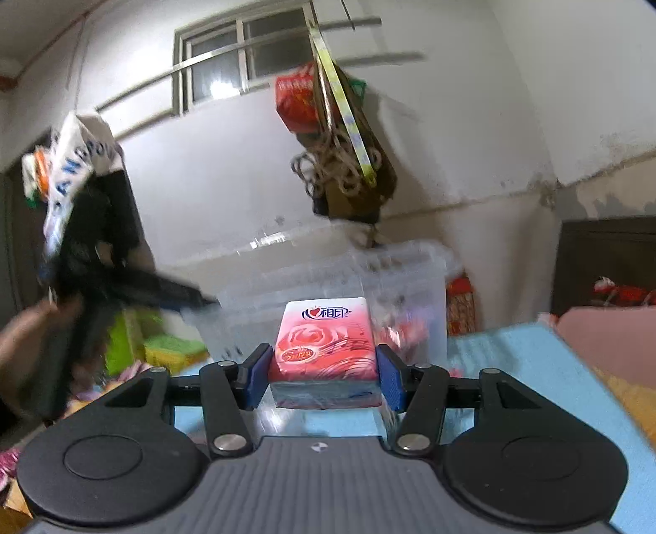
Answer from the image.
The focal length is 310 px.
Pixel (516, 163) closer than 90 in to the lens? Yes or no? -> Yes.
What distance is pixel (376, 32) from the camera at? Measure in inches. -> 42.6 in.
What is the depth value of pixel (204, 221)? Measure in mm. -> 1197 mm.
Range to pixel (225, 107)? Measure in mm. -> 1167 mm.
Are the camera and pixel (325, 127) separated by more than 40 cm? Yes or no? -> Yes.
